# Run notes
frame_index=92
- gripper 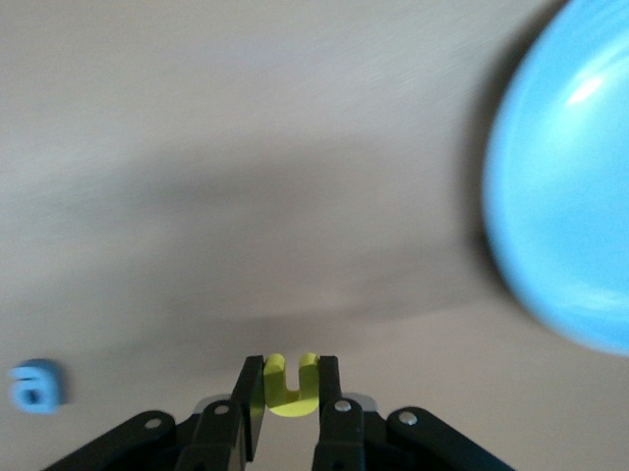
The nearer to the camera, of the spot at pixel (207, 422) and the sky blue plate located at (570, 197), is the spot at pixel (207, 422).
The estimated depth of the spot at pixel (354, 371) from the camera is 22.9cm.
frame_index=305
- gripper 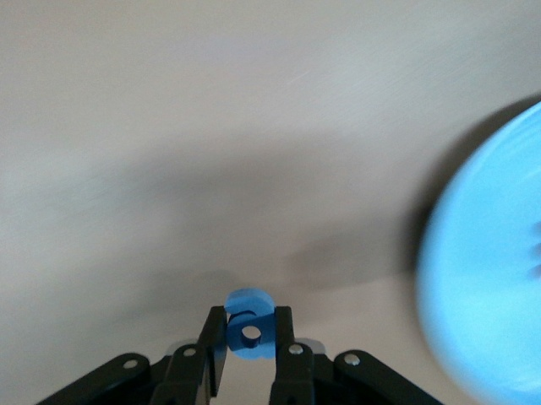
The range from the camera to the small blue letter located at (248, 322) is 14.6cm.
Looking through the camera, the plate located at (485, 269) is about 19.0cm away.
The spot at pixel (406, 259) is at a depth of 19.6cm.
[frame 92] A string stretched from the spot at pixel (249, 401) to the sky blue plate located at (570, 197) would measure 18.2cm.
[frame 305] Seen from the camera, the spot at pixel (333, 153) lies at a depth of 18.8cm.
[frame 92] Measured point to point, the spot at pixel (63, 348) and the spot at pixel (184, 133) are 15.2cm apart.
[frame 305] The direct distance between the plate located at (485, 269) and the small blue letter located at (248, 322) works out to 14.3cm.
